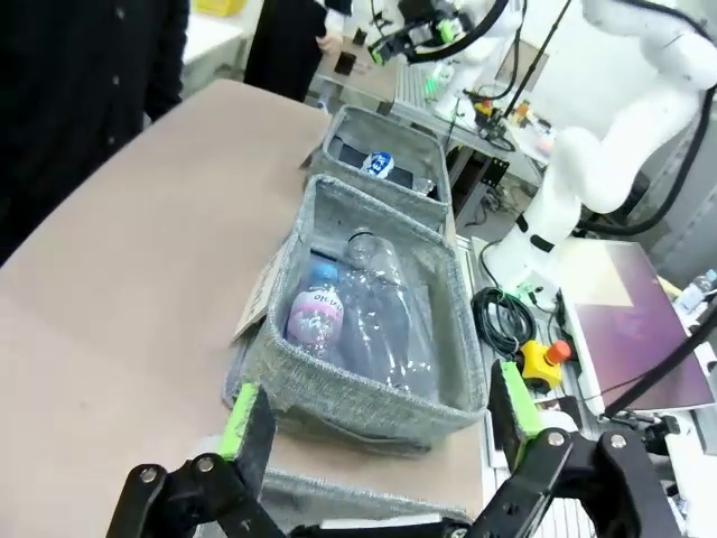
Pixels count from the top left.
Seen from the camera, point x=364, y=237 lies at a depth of 21.2 inches.
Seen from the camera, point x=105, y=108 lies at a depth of 19.7 inches.
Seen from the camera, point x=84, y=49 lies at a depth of 16.4 inches.
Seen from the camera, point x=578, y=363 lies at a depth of 31.7 inches.
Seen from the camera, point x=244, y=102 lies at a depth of 31.9 inches.
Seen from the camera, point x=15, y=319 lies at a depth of 12.1 inches.
